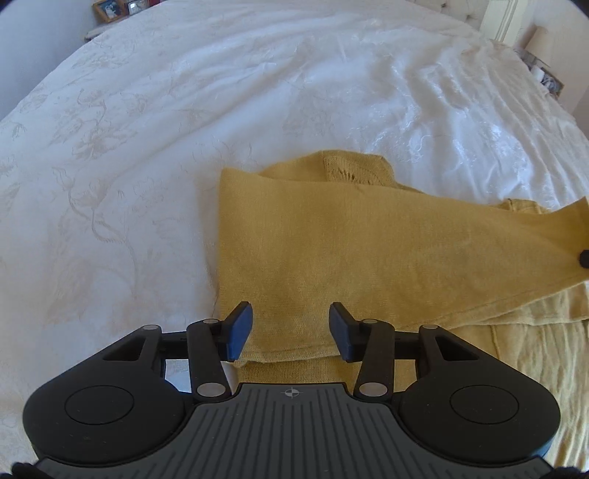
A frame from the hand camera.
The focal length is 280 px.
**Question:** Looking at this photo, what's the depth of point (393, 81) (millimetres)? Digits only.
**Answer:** 354

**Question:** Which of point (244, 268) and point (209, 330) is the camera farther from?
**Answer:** point (244, 268)

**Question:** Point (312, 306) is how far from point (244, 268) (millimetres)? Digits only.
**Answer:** 50

